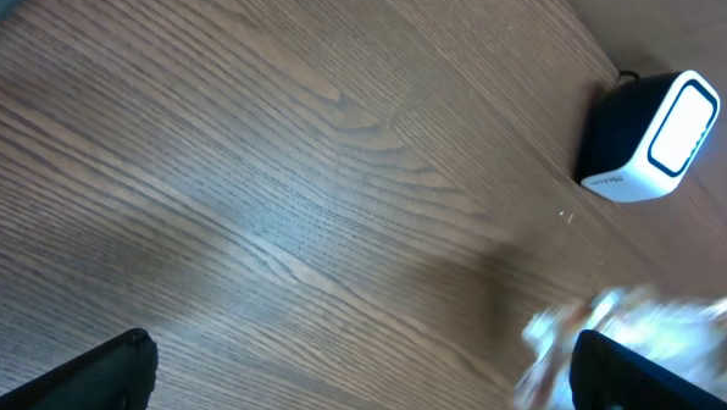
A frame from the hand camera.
[INFO] pixel <85, 123> depth from viewpoint: 0.220m
[INFO] pixel <284, 323> depth from viewpoint: 0.276m
[INFO] the scanner at <648, 138> depth from viewpoint: 0.379m
[INFO] pixel <115, 391> depth from viewpoint: 0.071m
[INFO] pixel <184, 382> depth from viewpoint: 0.244m
[INFO] pixel <137, 61> depth from viewpoint: 0.233m
[INFO] pixel <488, 82> depth value: 0.371m
